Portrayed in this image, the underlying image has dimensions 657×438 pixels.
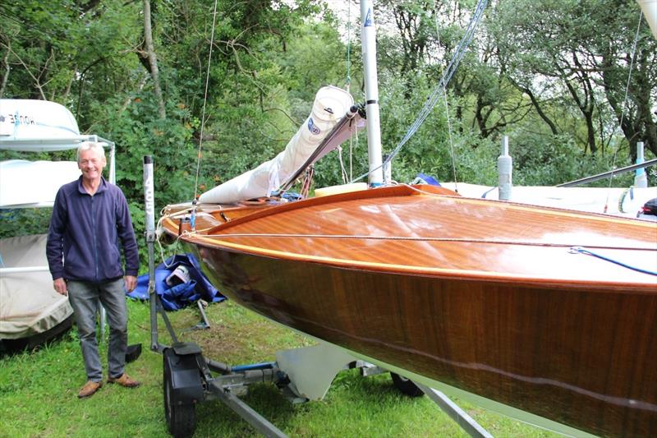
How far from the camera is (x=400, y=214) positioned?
2.05 meters

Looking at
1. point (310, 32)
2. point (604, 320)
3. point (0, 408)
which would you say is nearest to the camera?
point (604, 320)

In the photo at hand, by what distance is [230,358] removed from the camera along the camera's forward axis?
3775mm

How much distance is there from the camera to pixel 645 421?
122 centimetres

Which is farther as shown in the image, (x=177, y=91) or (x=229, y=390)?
(x=177, y=91)

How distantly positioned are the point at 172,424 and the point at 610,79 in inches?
421

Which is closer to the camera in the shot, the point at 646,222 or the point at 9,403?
the point at 646,222

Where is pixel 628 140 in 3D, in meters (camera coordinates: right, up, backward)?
(6.53, 1.72, -11.14)

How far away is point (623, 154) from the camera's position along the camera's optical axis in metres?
11.8

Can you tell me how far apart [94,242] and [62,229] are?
20 centimetres

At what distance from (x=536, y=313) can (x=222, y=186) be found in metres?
2.87

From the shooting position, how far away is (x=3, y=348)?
11.6ft

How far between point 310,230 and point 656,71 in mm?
10124

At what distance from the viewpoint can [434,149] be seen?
8.31 m

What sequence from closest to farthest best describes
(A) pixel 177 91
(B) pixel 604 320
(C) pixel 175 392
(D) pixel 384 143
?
(B) pixel 604 320, (C) pixel 175 392, (A) pixel 177 91, (D) pixel 384 143

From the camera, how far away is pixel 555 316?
3.99ft

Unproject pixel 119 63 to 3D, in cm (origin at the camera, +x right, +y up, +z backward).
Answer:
(-290, 215, -710)

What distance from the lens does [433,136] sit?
841 centimetres

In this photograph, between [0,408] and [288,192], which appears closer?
[0,408]

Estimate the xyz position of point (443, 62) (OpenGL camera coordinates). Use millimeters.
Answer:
(2577, 3510, -11516)

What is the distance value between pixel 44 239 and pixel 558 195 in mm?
4584

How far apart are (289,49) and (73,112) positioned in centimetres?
866

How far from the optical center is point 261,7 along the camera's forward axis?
7.57 meters
